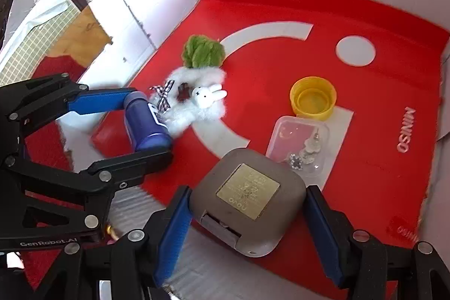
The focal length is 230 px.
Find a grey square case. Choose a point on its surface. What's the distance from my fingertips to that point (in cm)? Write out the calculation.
Where the fingertips would meet: at (248, 194), depth ≈ 12.9 cm
Grey square case: at (248, 191), depth ≈ 10.5 cm
Ahead = object depth - fingertip depth = 10.5 - 12.9 = -2.4 cm
Right of the fingertips ≈ 0.0 cm
Down from the fingertips ≈ -0.8 cm
Total distance = √(ahead² + right² + down²) = √((-2.4)² + 0.0² + (-0.8)²) = 2.5 cm
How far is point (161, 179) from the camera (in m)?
0.15
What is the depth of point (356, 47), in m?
0.16
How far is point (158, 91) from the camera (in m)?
0.17
